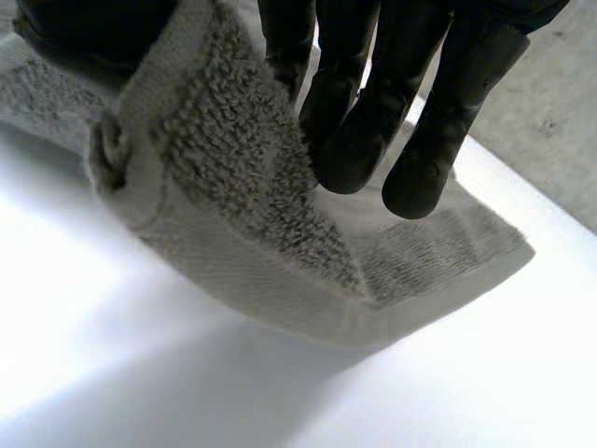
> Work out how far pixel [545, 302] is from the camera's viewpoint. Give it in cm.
35.5 centimeters
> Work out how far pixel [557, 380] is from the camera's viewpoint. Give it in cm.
29.8 centimeters
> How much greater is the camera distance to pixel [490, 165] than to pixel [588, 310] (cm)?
15.9 centimeters
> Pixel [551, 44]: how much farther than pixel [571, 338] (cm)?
15.7 centimeters
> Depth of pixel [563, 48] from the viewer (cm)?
48.7 centimeters
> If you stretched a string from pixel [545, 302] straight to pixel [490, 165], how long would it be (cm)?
24.4 centimeters
